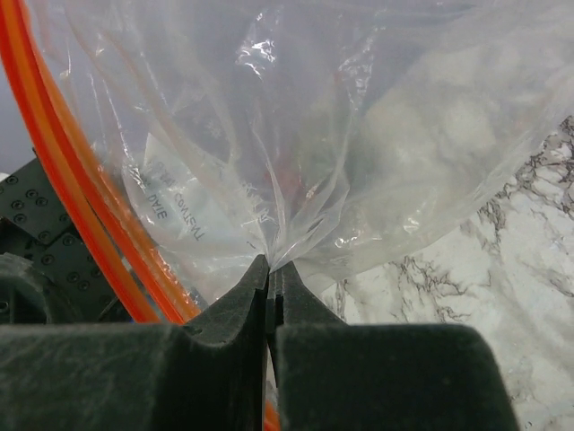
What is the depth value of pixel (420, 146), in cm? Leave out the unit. 38.8
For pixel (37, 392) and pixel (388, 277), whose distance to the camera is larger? pixel (388, 277)
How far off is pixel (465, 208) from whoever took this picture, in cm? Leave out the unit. 38.9
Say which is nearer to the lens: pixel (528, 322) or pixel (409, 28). pixel (528, 322)
